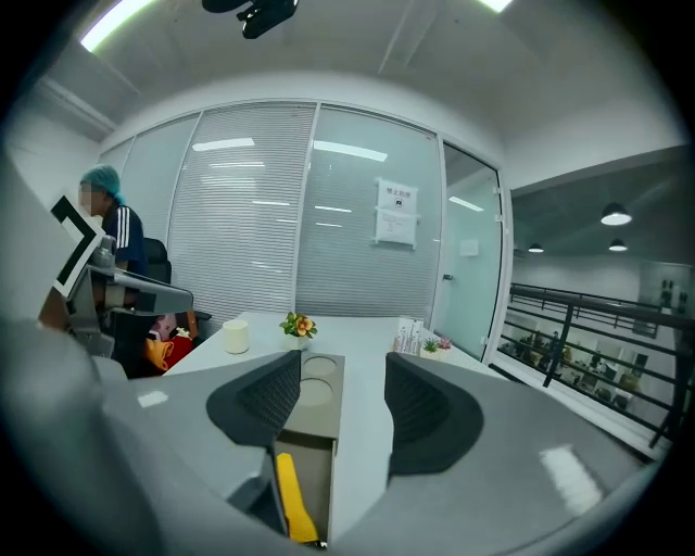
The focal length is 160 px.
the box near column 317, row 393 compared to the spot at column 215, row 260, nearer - the box near column 317, row 393
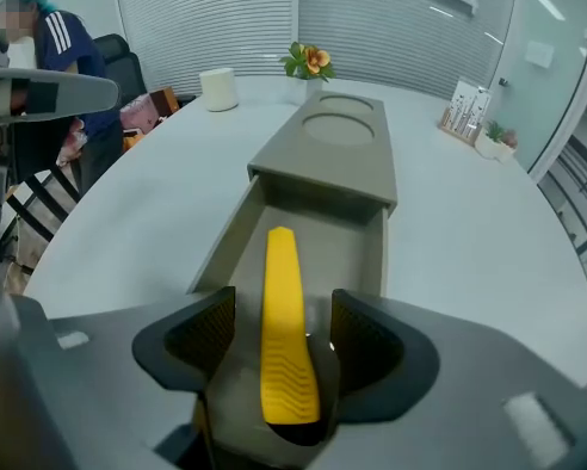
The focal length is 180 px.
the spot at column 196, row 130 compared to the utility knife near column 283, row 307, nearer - the utility knife near column 283, row 307
